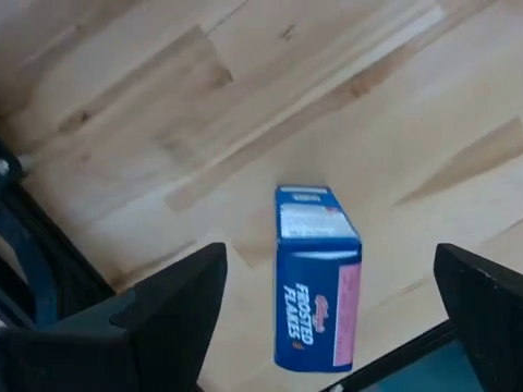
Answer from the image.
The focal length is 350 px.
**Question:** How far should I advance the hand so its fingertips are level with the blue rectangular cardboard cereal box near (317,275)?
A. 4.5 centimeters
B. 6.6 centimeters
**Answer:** A

